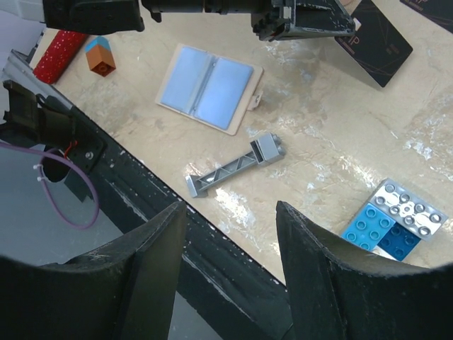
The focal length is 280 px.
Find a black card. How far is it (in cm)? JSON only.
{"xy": [378, 46], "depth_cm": 30.3}
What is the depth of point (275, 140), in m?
0.35
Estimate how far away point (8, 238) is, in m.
0.58
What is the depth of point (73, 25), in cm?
24.0
